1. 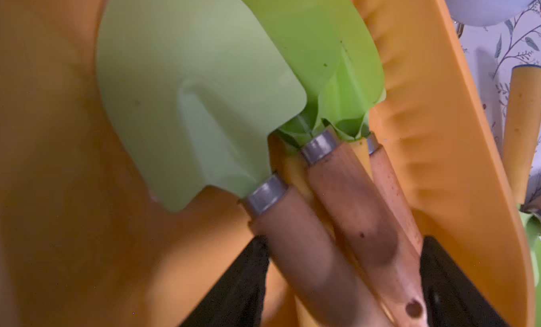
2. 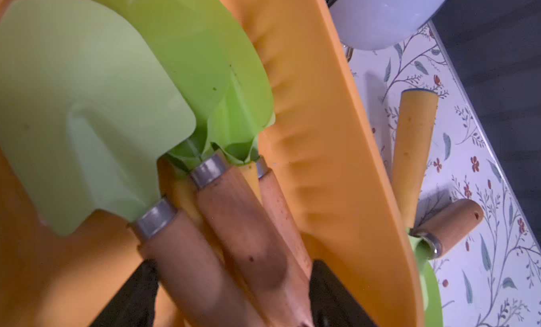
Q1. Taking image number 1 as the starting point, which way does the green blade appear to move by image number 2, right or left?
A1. Left

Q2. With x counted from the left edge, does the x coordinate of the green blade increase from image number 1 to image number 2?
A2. No

